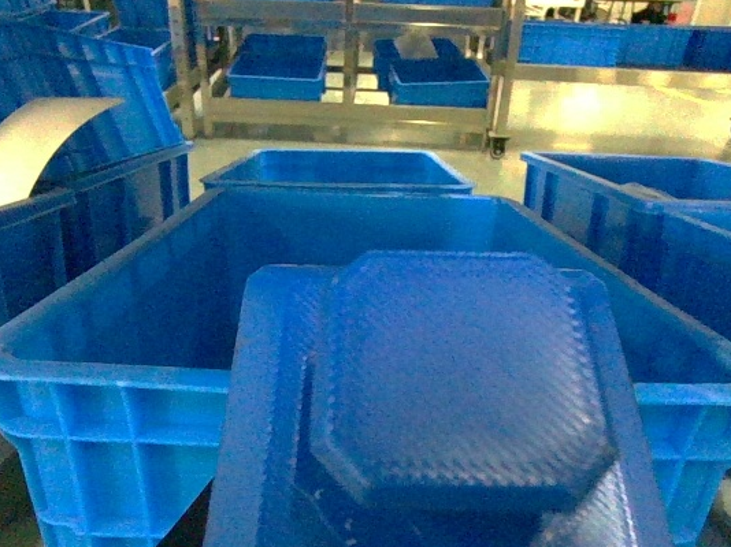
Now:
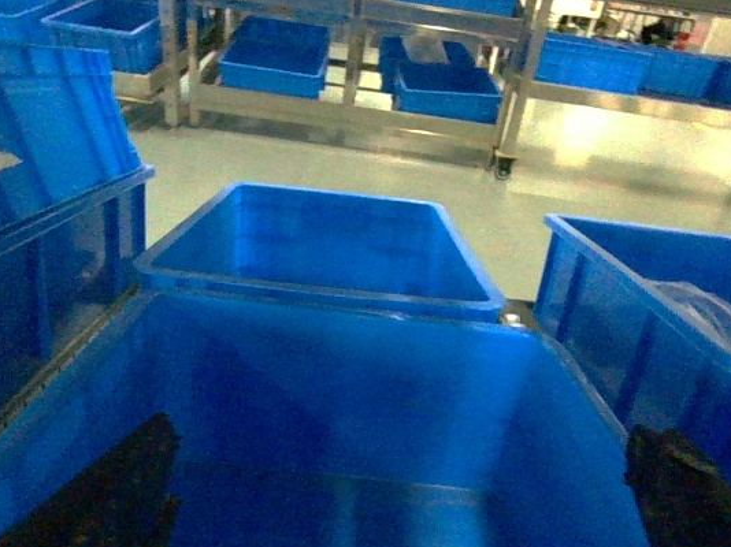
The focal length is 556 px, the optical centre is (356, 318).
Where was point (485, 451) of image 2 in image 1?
hidden
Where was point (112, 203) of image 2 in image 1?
[166, 164]
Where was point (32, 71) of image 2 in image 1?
[106, 60]
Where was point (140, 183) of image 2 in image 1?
[184, 153]
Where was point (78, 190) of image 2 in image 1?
[144, 150]
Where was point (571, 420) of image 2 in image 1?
[519, 234]
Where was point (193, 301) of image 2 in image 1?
[248, 193]
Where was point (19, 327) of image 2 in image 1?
[114, 246]
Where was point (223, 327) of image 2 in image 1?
[271, 211]
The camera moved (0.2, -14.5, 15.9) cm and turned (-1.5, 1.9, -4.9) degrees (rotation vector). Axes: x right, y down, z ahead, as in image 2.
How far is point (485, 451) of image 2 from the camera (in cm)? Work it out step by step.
Same point in image 1: hidden, so can't triangulate
Estimated depth: about 46.2 cm
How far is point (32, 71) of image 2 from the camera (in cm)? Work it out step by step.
Same point in image 1: (106, 60)
Lens distortion: small
Corrected for the turn = (106, 60) rotated by (1.5, -1.9, 4.9) degrees = (104, 16)
Disparity in x = 104 - 32 = 72 px
Pixels from centre = 104 - 356 = -252 px
Depth = (focal length * move right - pixels from centre * move ahead) / disparity = (556 * 0.2 - (-252) * 15.9) / 72 = (111.2 - (-4006.8)) / 72 = 4118 / 72 = 57.2 cm
